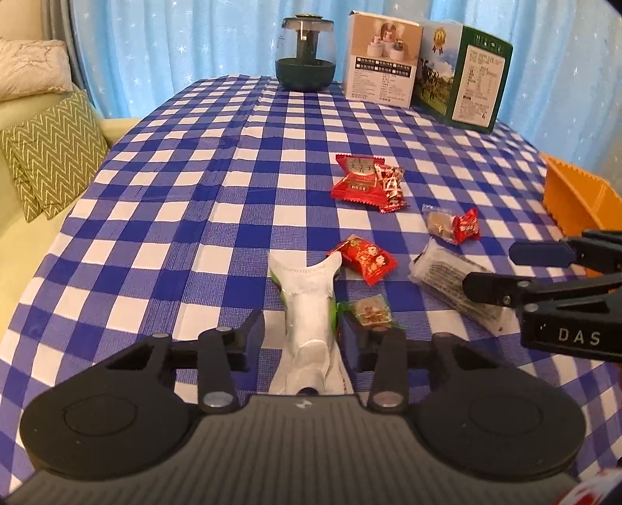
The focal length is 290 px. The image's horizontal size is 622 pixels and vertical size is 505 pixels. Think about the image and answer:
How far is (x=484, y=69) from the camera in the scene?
0.370 meters

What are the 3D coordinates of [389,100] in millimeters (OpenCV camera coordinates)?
(170, -286, 503)

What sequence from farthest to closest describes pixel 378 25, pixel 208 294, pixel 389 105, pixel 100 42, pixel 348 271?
1. pixel 100 42
2. pixel 389 105
3. pixel 378 25
4. pixel 348 271
5. pixel 208 294

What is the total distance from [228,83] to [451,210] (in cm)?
55.0

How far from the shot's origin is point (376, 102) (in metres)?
0.508

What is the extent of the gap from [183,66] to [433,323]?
104.3 cm

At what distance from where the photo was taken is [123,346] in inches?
5.94

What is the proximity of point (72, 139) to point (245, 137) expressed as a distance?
868 millimetres

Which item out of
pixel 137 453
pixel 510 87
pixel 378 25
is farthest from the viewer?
pixel 510 87

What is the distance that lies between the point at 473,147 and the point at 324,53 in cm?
35.5

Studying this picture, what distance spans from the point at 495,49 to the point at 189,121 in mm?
538

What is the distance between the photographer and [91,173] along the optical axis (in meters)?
0.830

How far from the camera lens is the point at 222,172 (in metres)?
0.292

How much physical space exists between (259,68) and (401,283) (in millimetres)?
846

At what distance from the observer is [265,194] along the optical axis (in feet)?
0.882

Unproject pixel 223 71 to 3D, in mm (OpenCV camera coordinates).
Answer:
(-263, -578, 813)

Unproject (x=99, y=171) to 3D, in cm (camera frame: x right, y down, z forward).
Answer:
(-25.0, -9.1, 28.4)

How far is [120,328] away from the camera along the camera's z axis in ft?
0.524

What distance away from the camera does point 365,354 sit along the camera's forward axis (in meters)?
0.092

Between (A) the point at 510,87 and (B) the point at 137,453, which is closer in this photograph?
(B) the point at 137,453

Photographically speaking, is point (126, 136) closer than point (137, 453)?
No

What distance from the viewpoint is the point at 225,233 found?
0.229 metres

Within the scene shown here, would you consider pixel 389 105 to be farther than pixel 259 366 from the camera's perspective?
Yes
